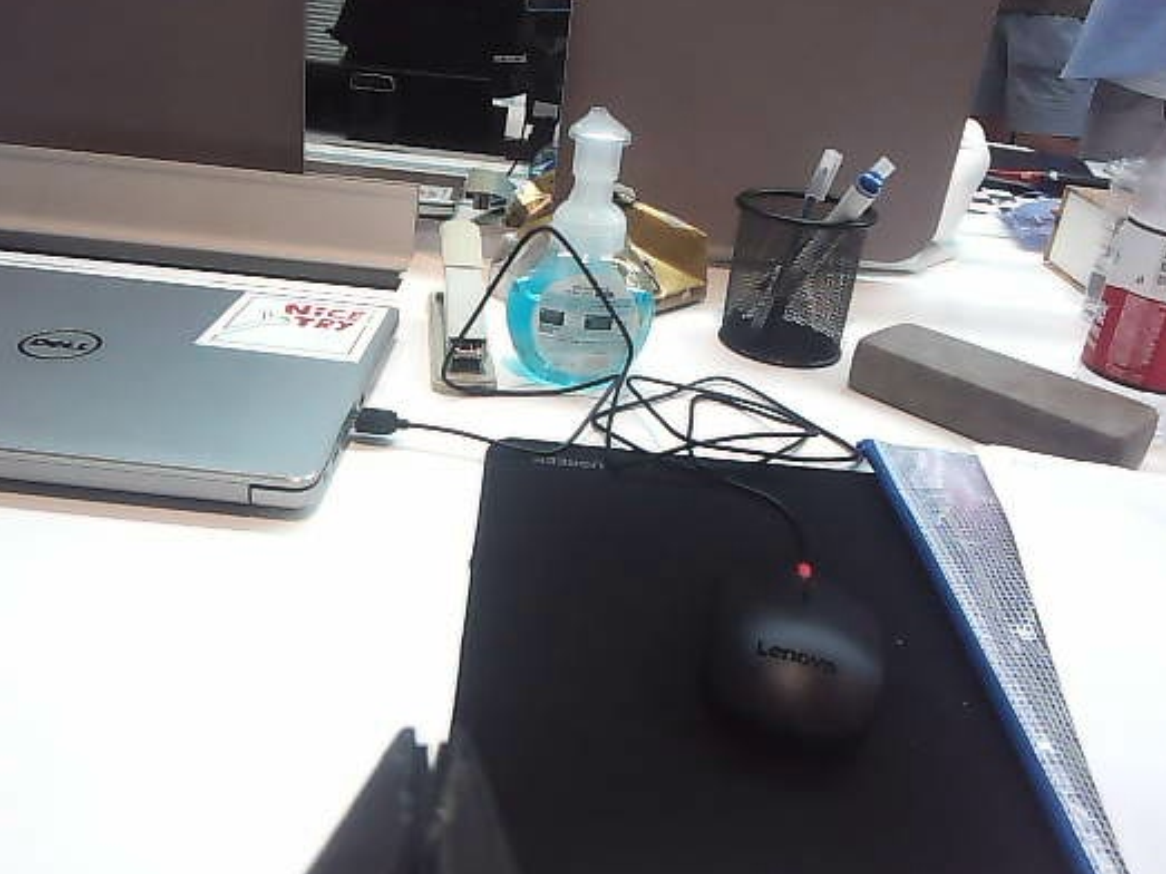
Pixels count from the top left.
**Question:** which of the dark mouse at (797, 658) and the blue soap bottle at (565, 331) does the camera see from farther away
**Answer:** The blue soap bottle

**Question:** How much is the width of the dark mouse at (797, 658)?
**Answer:** About 5.8 cm

**Question:** In three-dimensional space, how far apart are the dark mouse at (797, 658) and the blue soap bottle at (565, 331)?
**Answer:** About 28.0 cm

**Question:** what depth is the laptop at (157, 386) at
**Answer:** About 50.5 cm

